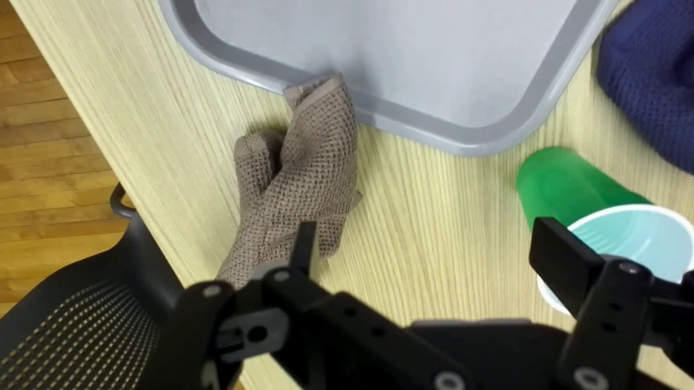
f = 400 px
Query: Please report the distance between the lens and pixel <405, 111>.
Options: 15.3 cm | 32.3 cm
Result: 32.3 cm
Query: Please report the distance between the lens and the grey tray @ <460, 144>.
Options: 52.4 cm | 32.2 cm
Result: 32.2 cm
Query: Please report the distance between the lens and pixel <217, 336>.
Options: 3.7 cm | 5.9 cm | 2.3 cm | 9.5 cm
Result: 9.5 cm
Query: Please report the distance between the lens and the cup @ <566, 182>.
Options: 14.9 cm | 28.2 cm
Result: 28.2 cm
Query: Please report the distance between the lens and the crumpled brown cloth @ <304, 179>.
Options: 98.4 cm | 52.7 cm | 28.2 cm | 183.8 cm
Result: 28.2 cm
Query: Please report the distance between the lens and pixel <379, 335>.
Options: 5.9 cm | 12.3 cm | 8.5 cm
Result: 8.5 cm
